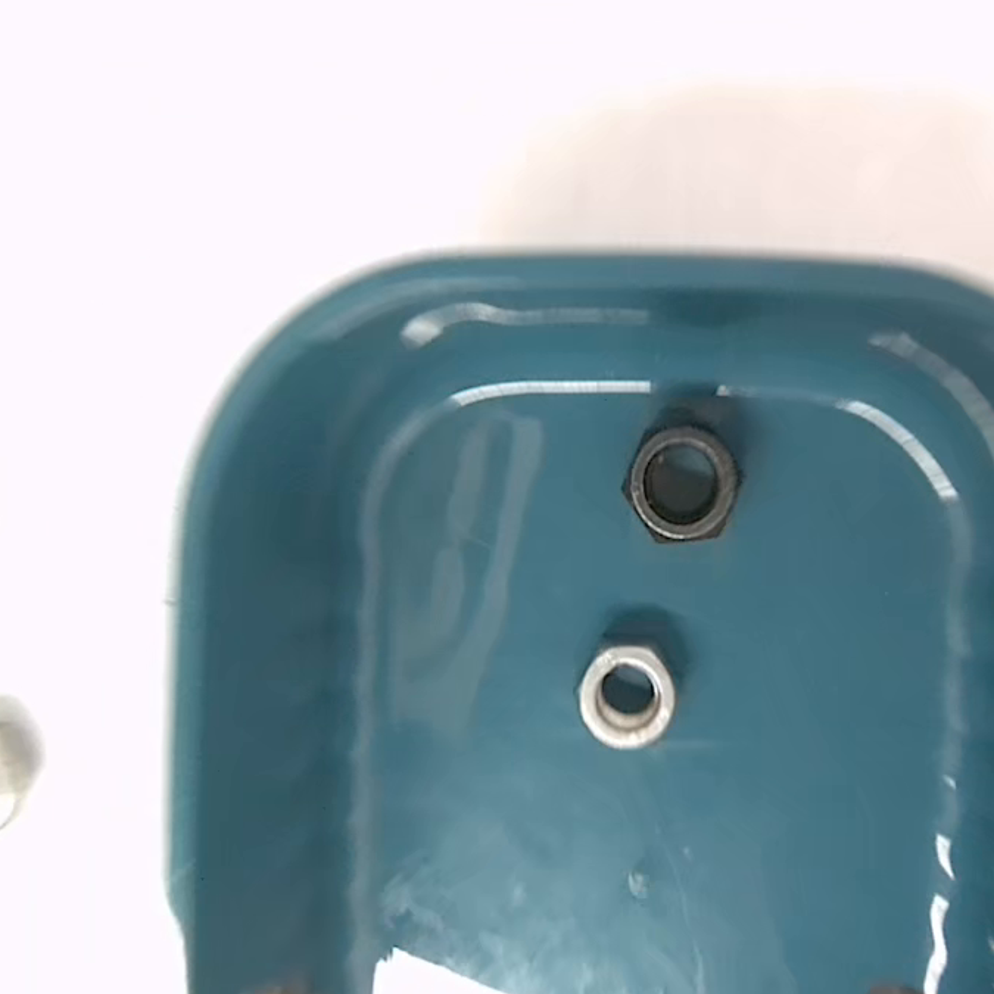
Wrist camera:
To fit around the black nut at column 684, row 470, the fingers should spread 23 mm.
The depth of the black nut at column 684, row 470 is 215 mm.
